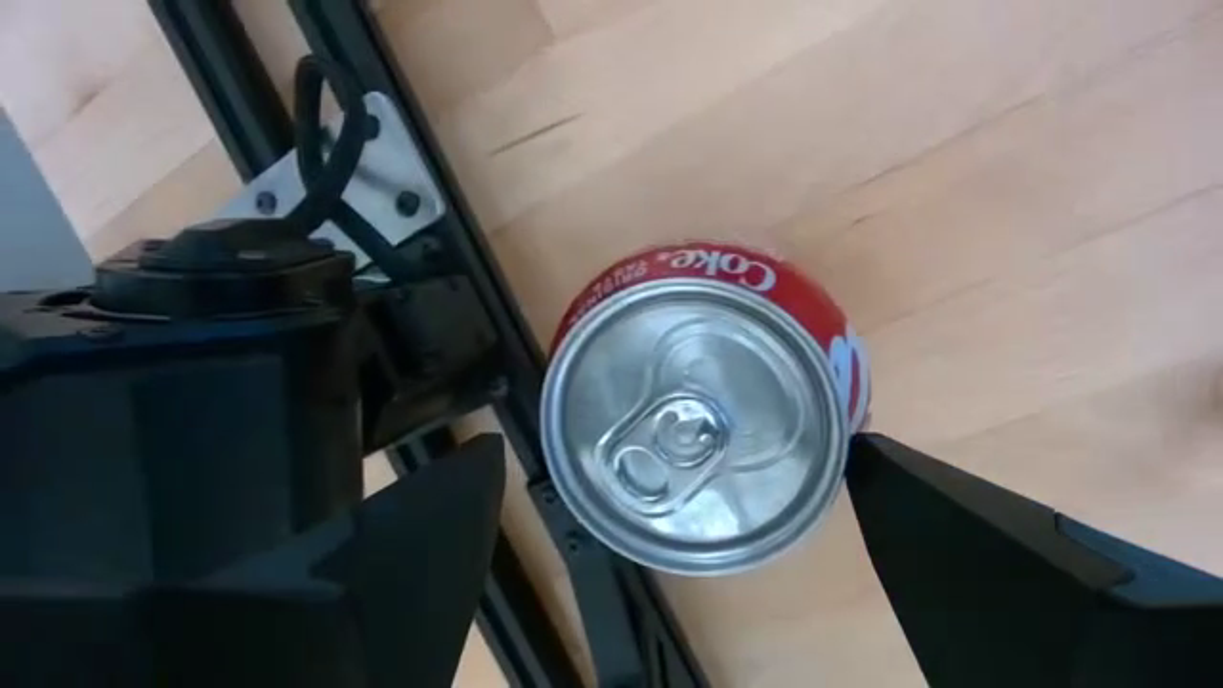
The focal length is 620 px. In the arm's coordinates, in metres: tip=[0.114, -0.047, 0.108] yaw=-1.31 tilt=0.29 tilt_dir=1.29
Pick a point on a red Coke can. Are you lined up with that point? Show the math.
Red Coke can: pixel (698, 413)
Spot straight below the gripper: (675, 455)
Error right in the image ≈ 0.004 m
Error up in the image ≈ 0.008 m
Image right, in the arm's axes = (cos(yaw), sin(yaw)) = (cos(-1.31), sin(-1.31)) = (0.258, -0.966)
Image up, in the arm's axes = (-sin(yaw), cos(yaw)) = (0.966, 0.258)
Move = error right * image right + error up * image up = 0.004 * (0.258, -0.966) + 0.008 * (0.966, 0.258) = (0.009, -0.002) m
Target = tip + move = (0.114, -0.047) + (0.009, -0.002) = (0.123, -0.049) m
Length of the move = sqrt(0.009^2 + (-0.002)^2) = 0.009 m
Lined up (within 0.02 m)? 0.009 < 0.02, so yes
